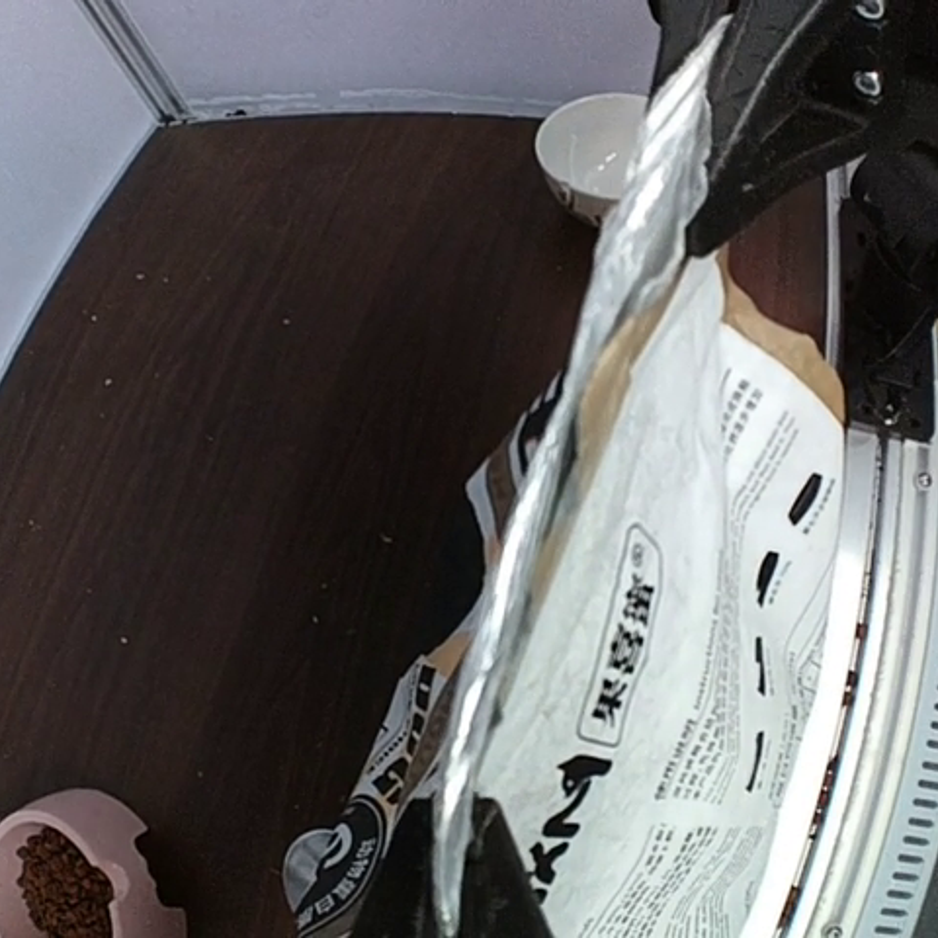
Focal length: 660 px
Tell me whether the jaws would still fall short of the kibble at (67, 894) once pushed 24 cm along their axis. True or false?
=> False.
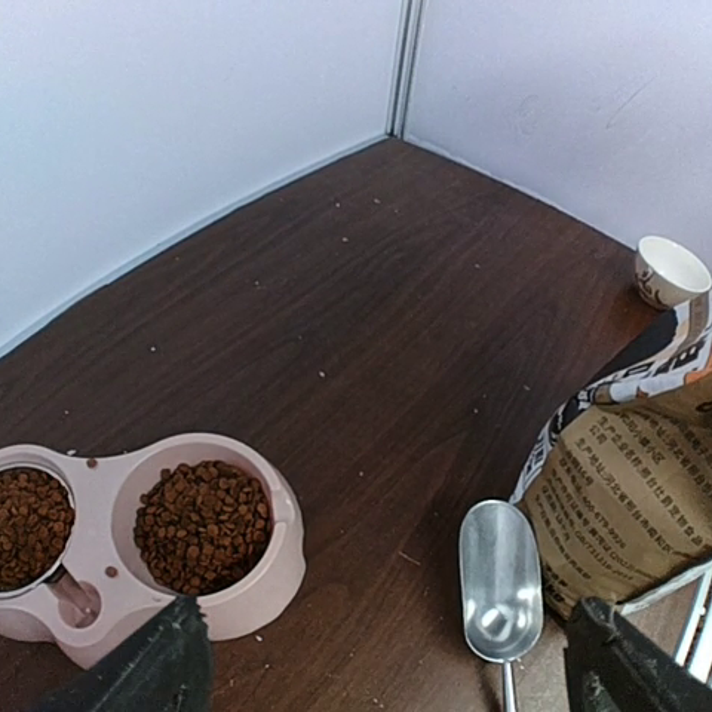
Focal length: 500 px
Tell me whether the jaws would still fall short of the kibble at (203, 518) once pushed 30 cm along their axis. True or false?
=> False.
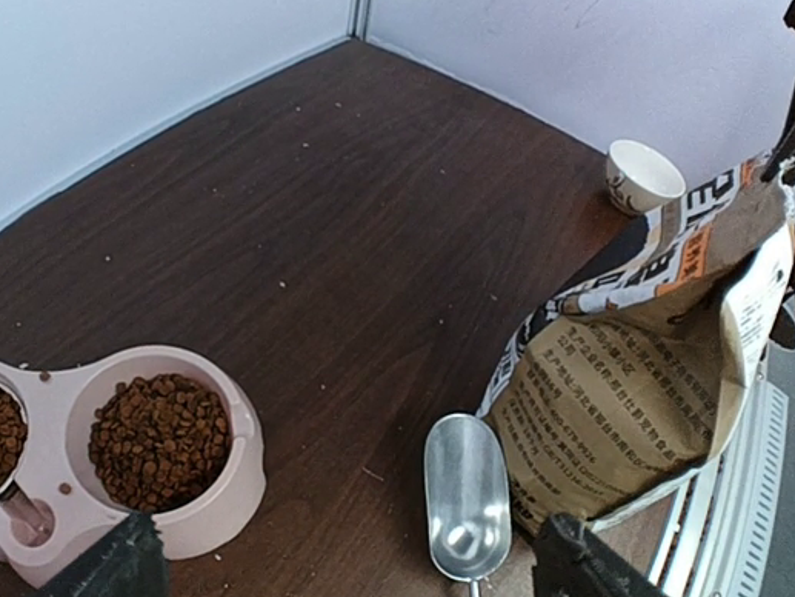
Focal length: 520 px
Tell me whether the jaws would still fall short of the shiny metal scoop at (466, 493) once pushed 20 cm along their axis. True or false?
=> False.
